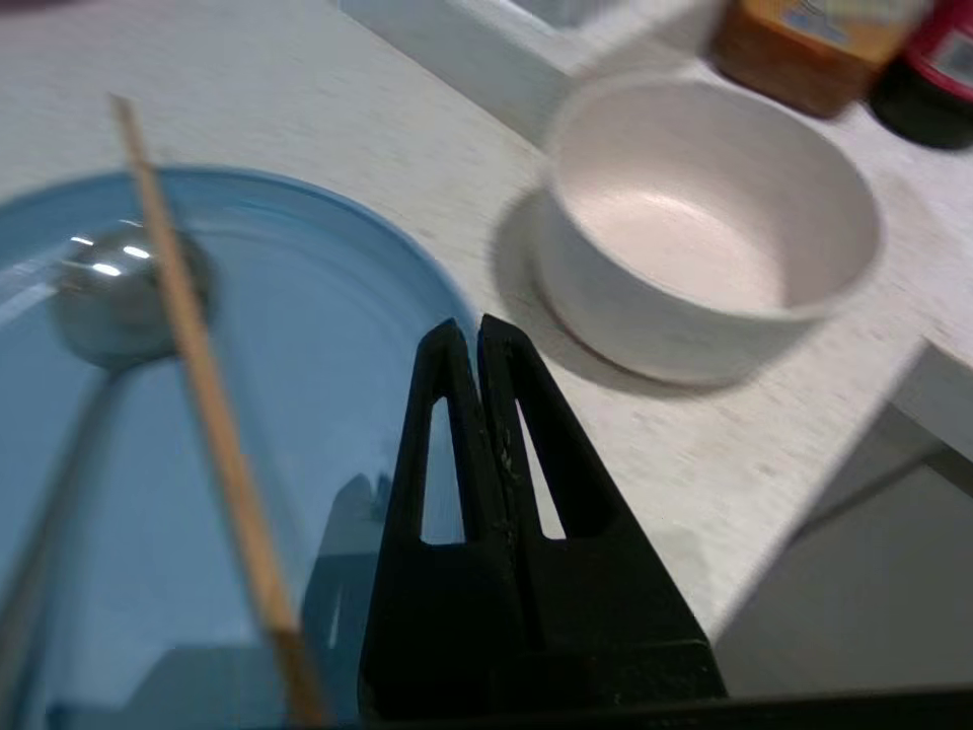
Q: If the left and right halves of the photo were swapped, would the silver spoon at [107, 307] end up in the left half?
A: no
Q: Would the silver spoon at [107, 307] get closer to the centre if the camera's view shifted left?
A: yes
